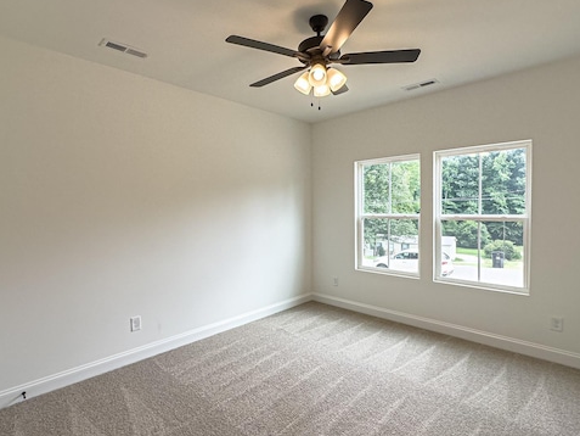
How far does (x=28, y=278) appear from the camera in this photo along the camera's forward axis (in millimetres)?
2447

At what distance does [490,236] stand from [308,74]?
8.51 ft

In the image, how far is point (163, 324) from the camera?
128 inches

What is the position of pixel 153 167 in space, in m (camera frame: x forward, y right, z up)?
(3.17, -1.34, 0.50)

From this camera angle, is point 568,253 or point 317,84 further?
point 568,253

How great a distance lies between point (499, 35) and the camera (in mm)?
2506

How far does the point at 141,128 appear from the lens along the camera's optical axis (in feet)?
10.1

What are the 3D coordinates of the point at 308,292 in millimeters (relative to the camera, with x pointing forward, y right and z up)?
(4958, 266, -1122)

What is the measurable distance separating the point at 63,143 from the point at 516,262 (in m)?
4.26

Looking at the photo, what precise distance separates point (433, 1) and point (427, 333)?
317cm

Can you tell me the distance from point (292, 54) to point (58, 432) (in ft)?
9.30

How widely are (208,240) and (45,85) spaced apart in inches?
78.1

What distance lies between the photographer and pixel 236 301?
393 centimetres

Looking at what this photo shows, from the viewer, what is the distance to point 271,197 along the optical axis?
4364mm

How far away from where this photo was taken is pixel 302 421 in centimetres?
220

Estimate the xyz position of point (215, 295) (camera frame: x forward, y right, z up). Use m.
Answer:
(3.71, -0.85, -0.87)

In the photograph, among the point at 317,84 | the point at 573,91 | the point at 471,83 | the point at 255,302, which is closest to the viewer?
the point at 317,84

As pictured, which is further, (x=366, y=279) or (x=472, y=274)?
(x=366, y=279)

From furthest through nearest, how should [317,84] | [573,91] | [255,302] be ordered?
[255,302]
[573,91]
[317,84]

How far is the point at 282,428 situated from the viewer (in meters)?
2.14

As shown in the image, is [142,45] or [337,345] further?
[337,345]

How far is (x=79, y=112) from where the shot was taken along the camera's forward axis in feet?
8.80

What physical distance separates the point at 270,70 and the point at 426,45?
1310 millimetres
